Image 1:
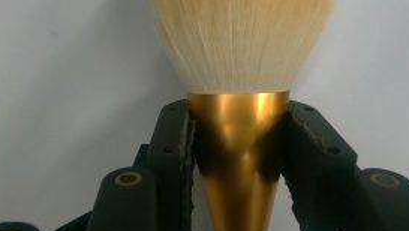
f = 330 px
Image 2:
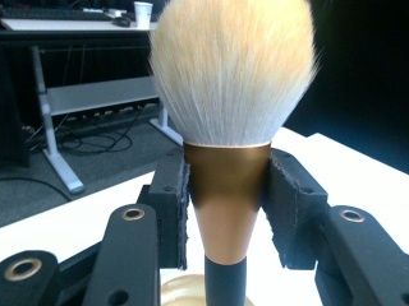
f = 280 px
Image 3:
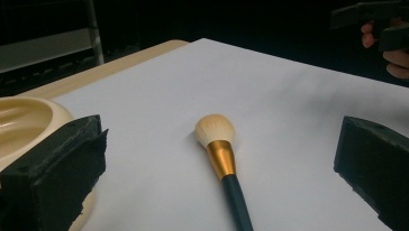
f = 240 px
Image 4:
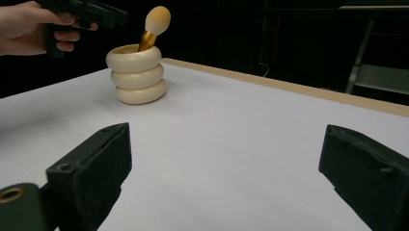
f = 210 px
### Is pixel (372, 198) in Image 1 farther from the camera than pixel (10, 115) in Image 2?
Nope

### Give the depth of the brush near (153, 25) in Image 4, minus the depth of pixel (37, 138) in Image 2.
-136.3 cm

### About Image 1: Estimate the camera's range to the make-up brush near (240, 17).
6.9 cm

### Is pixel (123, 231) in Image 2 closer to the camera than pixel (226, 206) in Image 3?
Yep

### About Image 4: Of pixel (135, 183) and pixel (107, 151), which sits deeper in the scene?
Pixel (135, 183)

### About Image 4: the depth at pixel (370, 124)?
30.9 cm

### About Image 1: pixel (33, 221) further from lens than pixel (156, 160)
Yep

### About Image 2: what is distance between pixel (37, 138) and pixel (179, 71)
197.8 cm

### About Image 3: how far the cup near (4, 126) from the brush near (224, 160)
20.0 cm

